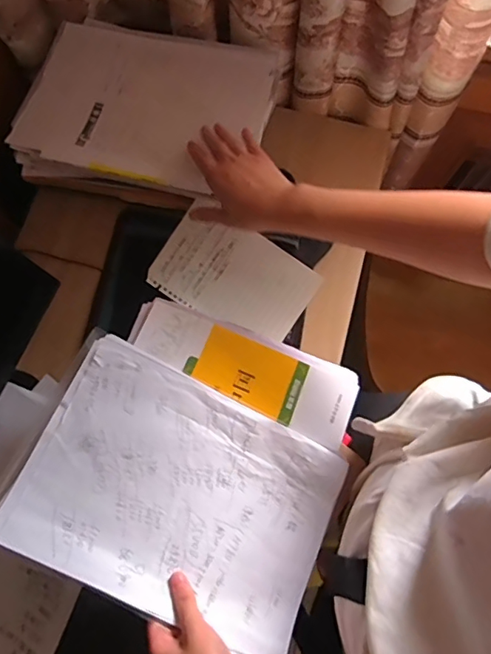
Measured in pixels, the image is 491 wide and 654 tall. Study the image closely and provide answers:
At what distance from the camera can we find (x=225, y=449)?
54.0 centimetres

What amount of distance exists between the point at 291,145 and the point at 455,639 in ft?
2.26

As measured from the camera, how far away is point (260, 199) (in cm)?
51.3

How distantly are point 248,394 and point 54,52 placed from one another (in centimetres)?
53.4

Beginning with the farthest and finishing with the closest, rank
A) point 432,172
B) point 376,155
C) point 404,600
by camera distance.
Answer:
1. point 432,172
2. point 376,155
3. point 404,600

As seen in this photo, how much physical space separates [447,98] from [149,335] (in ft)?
1.74

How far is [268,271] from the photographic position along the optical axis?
26.72 inches

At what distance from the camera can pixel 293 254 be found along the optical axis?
671mm

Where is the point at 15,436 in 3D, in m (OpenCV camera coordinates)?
(-0.292, 0.137, 0.642)

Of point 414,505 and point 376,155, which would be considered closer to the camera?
point 414,505

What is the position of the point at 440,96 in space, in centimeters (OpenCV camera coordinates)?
(27.4, -32.5, 68.6)

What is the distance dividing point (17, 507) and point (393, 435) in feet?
1.21

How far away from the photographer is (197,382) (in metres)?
0.56

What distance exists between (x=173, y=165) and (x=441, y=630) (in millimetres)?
517

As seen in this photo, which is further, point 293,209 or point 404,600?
point 293,209

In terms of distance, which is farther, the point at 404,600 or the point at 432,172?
the point at 432,172

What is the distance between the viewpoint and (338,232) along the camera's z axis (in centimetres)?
48.2

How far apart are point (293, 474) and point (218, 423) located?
9.4 cm

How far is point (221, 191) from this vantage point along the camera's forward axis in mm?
537

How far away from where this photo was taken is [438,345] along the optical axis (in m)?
0.97

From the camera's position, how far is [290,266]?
2.210ft

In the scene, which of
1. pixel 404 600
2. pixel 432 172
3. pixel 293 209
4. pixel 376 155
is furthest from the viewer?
pixel 432 172

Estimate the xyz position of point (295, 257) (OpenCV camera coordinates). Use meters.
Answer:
(0.067, -0.095, 0.669)
